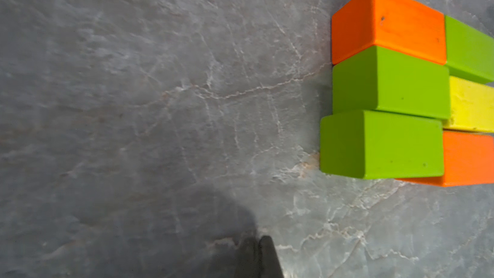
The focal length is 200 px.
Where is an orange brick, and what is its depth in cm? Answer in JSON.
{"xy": [383, 19], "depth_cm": 10.0}
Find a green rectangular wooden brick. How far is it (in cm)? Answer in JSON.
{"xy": [471, 58], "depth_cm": 12.8}
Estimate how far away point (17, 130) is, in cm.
7.1
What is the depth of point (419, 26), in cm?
11.0
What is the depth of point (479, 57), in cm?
13.2
